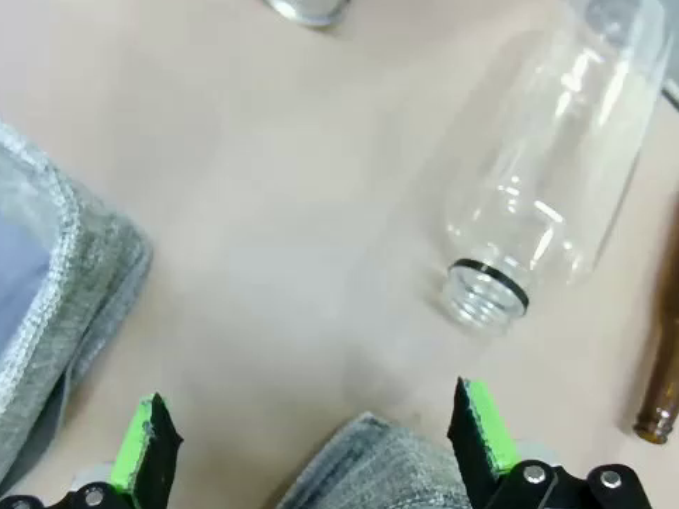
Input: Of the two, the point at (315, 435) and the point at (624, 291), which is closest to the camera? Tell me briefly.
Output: That would be the point at (315, 435).
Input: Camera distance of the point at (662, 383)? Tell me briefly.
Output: Close to 26.4 centimeters.
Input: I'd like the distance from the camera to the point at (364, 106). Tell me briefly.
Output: Around 27.6 centimeters.
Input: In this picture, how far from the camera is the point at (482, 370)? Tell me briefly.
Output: About 26.9 centimeters.
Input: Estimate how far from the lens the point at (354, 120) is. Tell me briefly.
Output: Approximately 27.4 centimeters.
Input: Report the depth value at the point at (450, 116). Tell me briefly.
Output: Somewhere near 28.7 centimeters.
